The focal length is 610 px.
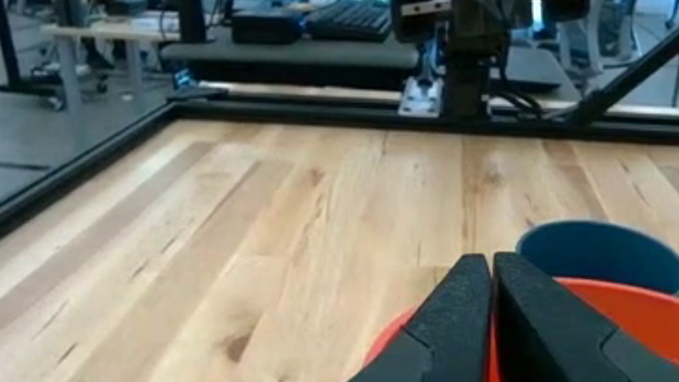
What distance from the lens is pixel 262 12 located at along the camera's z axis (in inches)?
46.79

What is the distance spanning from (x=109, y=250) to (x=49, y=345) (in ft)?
0.380

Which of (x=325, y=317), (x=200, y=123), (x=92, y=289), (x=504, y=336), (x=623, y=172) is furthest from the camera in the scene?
(x=200, y=123)

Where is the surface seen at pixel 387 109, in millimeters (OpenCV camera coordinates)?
(64, -107, 789)

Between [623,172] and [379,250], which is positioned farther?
[623,172]

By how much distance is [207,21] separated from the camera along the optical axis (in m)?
1.305

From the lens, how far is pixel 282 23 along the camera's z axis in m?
1.163

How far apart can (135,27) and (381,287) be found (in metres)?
2.698

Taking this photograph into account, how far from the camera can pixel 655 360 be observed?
2.45 inches

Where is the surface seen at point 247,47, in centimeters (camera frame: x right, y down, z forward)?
(-16.9, -27.2, 117.8)

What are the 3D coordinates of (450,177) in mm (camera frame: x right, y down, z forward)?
(115, -13, 614)

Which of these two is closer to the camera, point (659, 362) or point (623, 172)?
point (659, 362)

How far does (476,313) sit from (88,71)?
435.9cm

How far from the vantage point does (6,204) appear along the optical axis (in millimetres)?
547

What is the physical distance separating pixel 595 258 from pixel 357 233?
24.4cm

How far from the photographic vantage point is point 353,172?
0.634 meters

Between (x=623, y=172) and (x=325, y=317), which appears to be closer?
(x=325, y=317)

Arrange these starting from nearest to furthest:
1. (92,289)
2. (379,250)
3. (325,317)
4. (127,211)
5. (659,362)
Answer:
(659,362)
(325,317)
(92,289)
(379,250)
(127,211)

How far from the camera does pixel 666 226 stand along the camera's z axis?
0.506 metres

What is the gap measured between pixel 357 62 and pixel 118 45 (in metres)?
3.464

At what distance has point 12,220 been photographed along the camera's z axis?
53.7 cm

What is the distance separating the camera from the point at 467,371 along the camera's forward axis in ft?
0.204

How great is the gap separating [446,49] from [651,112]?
0.310 m
